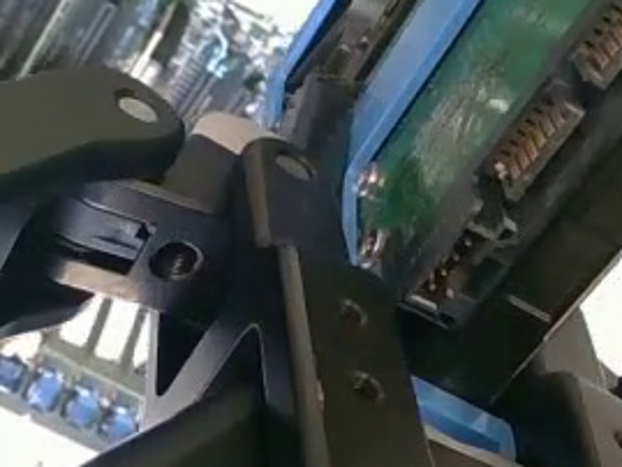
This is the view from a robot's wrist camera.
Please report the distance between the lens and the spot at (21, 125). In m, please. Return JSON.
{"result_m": 0.097}
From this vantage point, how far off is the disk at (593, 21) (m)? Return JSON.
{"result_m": 0.095}
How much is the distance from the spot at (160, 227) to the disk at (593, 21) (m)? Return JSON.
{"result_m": 0.054}
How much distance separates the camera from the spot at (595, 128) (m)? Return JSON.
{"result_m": 0.097}
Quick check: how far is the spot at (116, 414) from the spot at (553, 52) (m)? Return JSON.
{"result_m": 0.406}
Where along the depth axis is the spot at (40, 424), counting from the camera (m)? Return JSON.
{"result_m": 0.457}
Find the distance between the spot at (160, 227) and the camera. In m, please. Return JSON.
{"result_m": 0.109}
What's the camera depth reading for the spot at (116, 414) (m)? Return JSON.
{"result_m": 0.469}
